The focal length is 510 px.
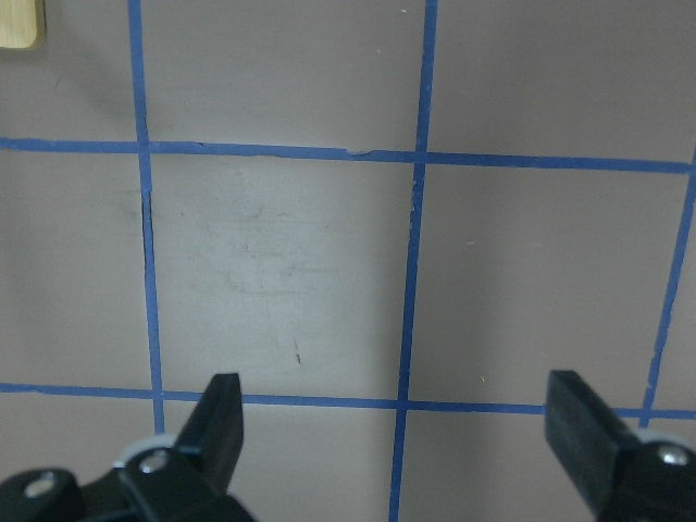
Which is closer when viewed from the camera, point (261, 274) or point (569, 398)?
point (569, 398)

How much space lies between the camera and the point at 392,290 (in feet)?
1.539

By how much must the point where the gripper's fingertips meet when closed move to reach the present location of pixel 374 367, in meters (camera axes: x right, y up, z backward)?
(0.005, -0.065, -0.328)

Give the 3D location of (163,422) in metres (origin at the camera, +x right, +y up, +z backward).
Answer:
(-0.191, -0.162, -0.504)

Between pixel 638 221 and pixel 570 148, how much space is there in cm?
9.2

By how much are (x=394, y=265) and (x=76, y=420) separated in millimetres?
351

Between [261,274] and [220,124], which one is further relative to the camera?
[261,274]

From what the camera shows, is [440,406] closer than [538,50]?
No

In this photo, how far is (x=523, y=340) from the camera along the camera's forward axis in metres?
0.480

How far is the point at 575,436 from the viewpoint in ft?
0.408

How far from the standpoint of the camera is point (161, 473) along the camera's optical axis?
0.314 ft

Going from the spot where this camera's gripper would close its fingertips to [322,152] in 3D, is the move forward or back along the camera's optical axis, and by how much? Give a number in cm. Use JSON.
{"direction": "forward", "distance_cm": 28.0}

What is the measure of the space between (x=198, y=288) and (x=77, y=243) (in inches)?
4.53

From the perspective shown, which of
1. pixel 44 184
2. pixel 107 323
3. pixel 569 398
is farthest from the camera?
pixel 107 323

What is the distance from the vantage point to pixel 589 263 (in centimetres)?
46.1

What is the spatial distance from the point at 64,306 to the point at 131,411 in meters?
0.121

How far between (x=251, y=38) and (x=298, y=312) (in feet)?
0.788

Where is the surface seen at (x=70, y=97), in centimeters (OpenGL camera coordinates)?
(-24.3, 13.7, -43.0)

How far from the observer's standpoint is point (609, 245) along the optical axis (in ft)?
1.499

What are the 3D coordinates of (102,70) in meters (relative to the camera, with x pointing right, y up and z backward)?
(-0.213, 0.158, -0.425)

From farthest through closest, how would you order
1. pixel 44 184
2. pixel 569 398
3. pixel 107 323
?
pixel 107 323
pixel 44 184
pixel 569 398

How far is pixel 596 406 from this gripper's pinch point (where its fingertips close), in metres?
0.060

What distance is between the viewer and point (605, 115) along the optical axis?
430mm

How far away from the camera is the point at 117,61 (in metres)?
0.423

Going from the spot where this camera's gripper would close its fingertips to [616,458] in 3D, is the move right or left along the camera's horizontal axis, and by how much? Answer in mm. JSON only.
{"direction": "right", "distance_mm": 43}

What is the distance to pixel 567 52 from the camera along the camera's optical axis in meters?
0.418

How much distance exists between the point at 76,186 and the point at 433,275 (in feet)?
1.074
